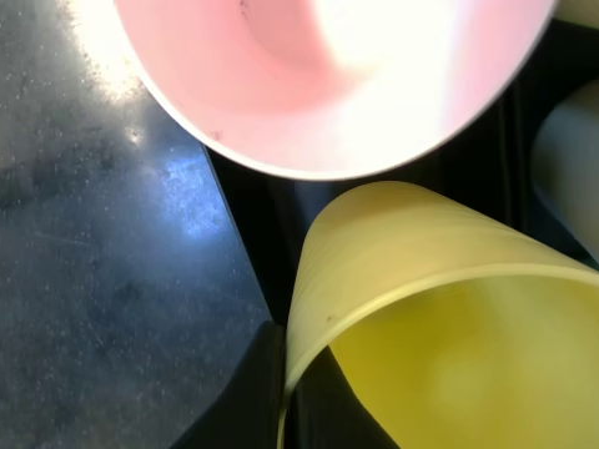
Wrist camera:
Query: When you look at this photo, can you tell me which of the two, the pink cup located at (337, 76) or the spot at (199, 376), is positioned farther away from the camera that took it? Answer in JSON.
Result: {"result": "spot at (199, 376)"}
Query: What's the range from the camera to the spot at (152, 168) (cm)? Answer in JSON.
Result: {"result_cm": 17}
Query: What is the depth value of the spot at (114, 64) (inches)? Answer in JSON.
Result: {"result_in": 6}
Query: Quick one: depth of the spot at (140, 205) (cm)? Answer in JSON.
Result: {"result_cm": 17}
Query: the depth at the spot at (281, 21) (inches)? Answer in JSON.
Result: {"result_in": 6}
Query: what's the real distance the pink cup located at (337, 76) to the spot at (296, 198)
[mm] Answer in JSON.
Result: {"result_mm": 51}
